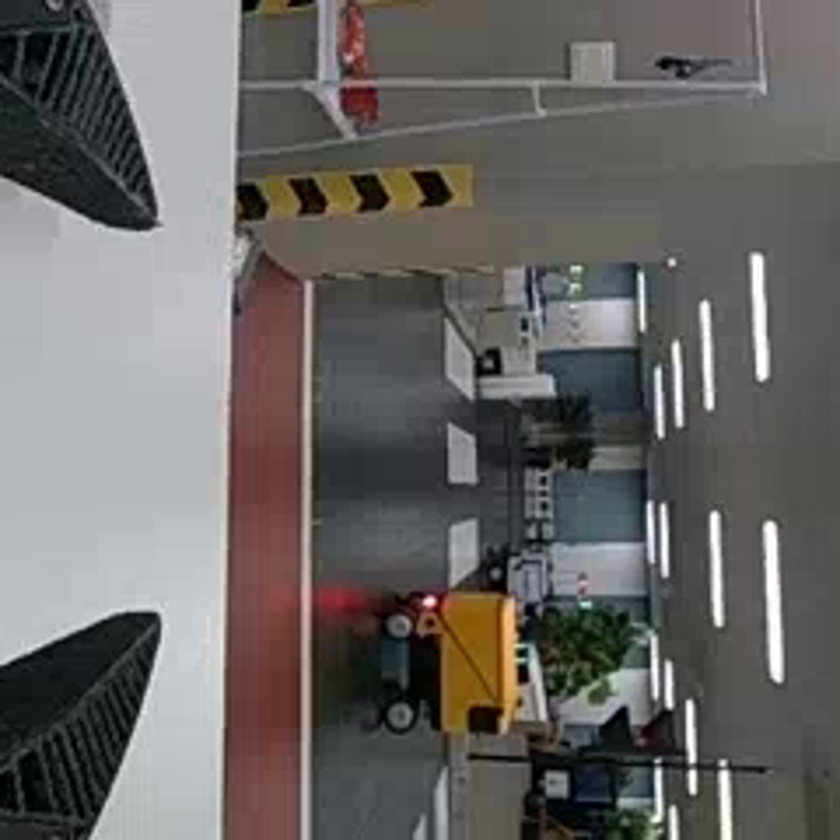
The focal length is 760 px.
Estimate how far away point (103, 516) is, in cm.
43.0
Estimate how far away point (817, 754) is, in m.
5.134
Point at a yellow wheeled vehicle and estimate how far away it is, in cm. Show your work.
Location: (449, 635)
Edge pixels: (449, 593), (449, 729)
Apparent size = 729 - 593 = 136 px
Actual size ≈ 72.9 cm
Distance from the camera = focal length * actual size / apparent size = 760 * 72.9 / 136 = 407.4 cm
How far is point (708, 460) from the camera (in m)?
8.733
